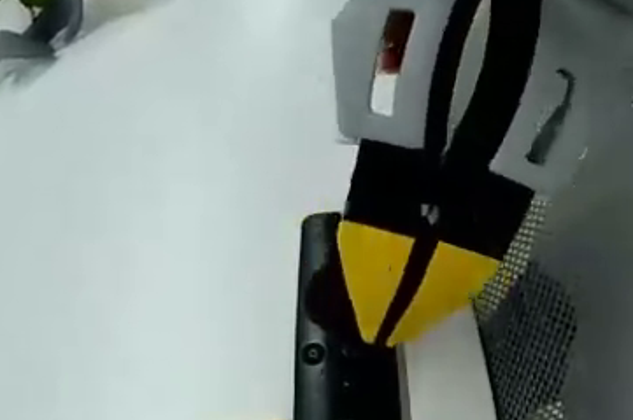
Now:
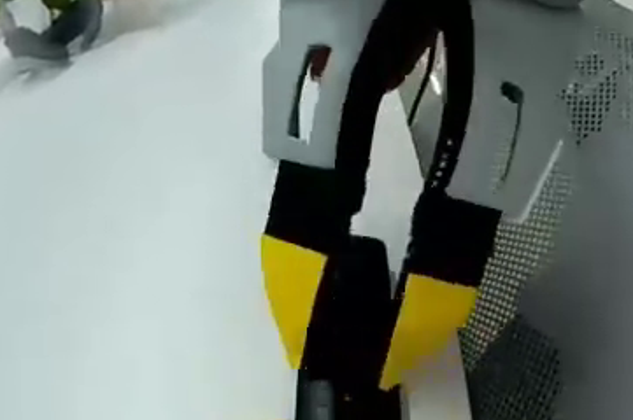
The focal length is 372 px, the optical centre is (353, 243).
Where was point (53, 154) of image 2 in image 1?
[49, 154]
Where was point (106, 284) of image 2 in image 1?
[118, 281]
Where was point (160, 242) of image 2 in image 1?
[169, 232]
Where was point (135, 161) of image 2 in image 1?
[134, 151]
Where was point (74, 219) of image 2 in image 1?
[78, 218]
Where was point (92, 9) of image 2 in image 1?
[72, 2]
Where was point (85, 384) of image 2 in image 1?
[109, 386]
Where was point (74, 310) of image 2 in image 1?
[89, 312]
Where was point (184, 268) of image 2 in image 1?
[197, 256]
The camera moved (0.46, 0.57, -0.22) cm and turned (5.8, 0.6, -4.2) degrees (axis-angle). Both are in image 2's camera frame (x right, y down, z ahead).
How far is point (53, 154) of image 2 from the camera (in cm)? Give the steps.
Match in image 1: (49, 154)
Lens distortion: too large to triangulate
Depth: about 22.8 cm
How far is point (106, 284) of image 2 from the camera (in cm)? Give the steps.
Match in image 1: (118, 281)
Lens distortion: too large to triangulate
Depth: about 16.2 cm
